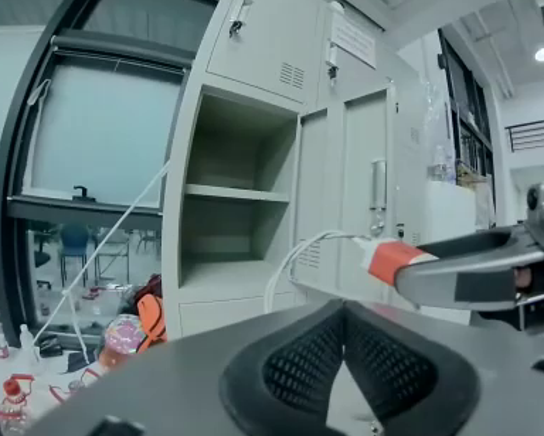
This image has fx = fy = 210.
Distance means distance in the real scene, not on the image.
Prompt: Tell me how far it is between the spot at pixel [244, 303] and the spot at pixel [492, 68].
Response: 683.9 centimetres

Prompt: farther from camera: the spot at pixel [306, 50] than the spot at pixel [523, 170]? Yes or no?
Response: No

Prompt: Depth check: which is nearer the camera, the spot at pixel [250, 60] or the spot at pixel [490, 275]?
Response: The spot at pixel [490, 275]

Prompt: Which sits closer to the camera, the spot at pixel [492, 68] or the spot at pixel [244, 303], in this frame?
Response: The spot at pixel [244, 303]

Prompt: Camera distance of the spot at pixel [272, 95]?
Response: 48.5 centimetres

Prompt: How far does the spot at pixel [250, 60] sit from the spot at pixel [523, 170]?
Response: 698.2 centimetres

